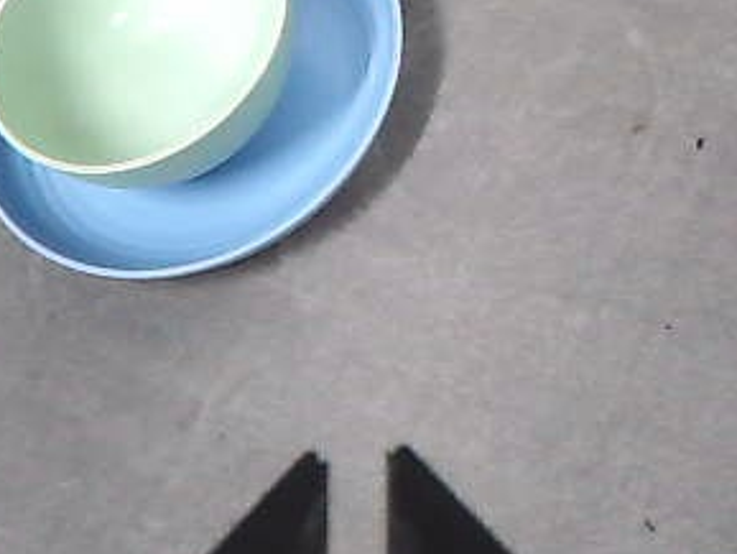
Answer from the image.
Input: how far away is the plate located at x=337, y=93 from the camera in this shot
Roughly is fine.
Output: About 49cm
Input: Depth to the bowl located at x=136, y=34, please. Roughly is fine.
Output: About 51cm
Input: Calculate the distance from point x=312, y=550 to the plate located at x=337, y=93. Roughly is fine.
Output: About 40cm
Input: Of point x=547, y=151 and point x=312, y=550, which one is farther from the camera?
Output: Point x=547, y=151
